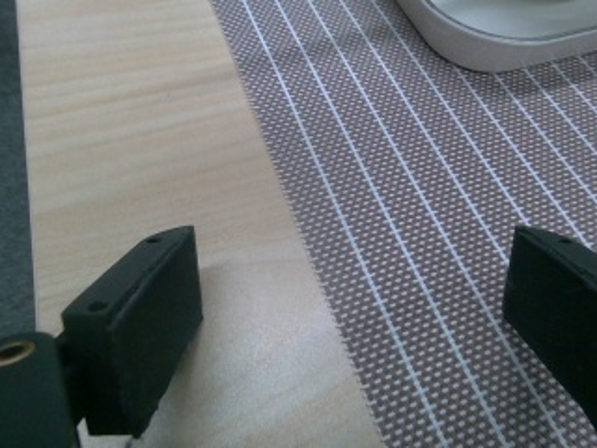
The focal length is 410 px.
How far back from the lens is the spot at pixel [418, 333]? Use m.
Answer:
About 0.100 metres
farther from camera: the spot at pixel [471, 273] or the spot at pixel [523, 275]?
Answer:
The spot at pixel [471, 273]
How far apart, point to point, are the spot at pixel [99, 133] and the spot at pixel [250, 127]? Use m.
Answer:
About 0.048 metres
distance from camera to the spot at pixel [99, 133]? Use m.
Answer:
About 0.131 metres
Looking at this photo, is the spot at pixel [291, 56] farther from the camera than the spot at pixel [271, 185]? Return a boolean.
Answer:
True
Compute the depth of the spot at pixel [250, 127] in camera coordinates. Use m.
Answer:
About 0.132 metres
